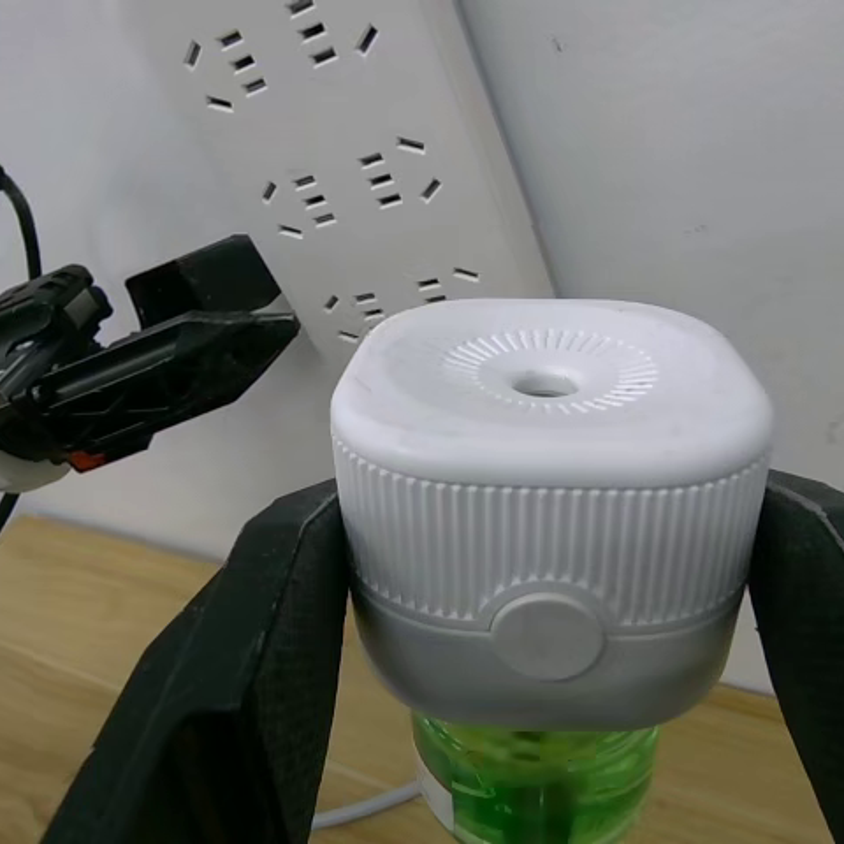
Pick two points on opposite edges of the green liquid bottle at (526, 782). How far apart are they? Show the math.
True size ≈ 3.6 cm
Opposite edges: (419, 776), (645, 790)
Size in the image = √((645 − 419)² + (790 − 776)²) = 226 px
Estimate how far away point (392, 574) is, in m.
0.082
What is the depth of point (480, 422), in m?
0.077
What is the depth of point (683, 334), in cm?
10.8
